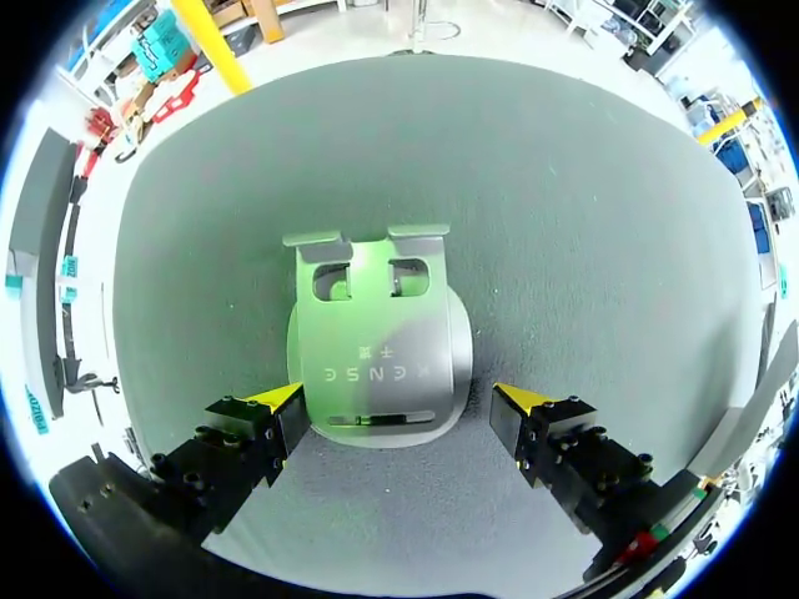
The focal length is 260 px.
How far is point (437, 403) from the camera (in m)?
0.095
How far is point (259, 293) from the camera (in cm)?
11.4
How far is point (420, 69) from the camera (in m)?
0.127
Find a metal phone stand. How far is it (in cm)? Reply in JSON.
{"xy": [377, 356], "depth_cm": 9.5}
